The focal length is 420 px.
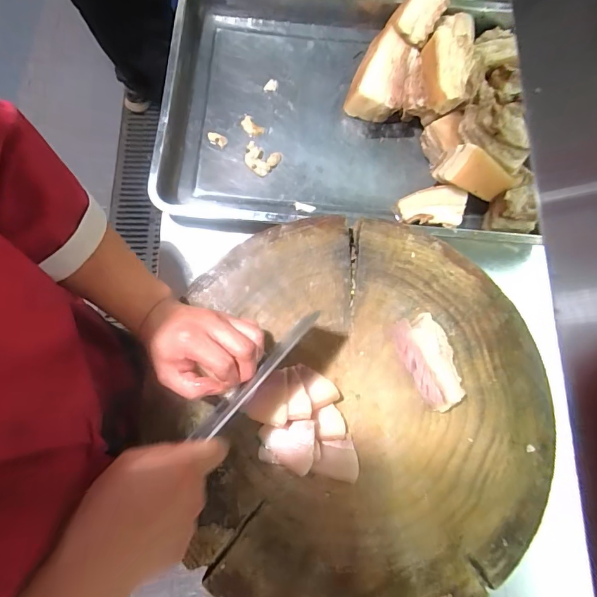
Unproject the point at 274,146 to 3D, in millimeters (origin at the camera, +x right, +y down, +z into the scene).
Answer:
(-38, -235, 654)

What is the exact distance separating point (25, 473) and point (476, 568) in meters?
0.44

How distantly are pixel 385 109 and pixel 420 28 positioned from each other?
0.430 feet

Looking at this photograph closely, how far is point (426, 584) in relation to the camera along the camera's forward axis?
441mm

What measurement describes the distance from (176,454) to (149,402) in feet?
0.50

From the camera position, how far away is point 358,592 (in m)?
0.44

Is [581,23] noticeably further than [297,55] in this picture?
Yes

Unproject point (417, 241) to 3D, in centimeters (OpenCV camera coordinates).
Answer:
(14.8, -7.0, 52.4)

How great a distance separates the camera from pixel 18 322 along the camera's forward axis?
0.30 metres

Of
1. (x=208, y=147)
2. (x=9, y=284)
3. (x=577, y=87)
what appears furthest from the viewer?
(x=577, y=87)

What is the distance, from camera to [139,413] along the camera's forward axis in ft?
1.52

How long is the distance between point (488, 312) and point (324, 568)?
0.34 m

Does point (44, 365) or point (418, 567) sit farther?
point (418, 567)

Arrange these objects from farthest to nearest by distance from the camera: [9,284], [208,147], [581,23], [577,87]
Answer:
[577,87] > [581,23] > [208,147] > [9,284]

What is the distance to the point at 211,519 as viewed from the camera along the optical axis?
1.471 ft

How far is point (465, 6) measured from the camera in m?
0.66

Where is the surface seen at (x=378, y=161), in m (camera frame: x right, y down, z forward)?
(0.124, -0.213, 0.659)

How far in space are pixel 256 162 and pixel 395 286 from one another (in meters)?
0.29

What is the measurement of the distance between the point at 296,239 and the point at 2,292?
0.31 metres

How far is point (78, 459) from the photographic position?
12.37 inches

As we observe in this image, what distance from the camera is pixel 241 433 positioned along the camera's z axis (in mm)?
478

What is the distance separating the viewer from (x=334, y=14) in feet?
2.23
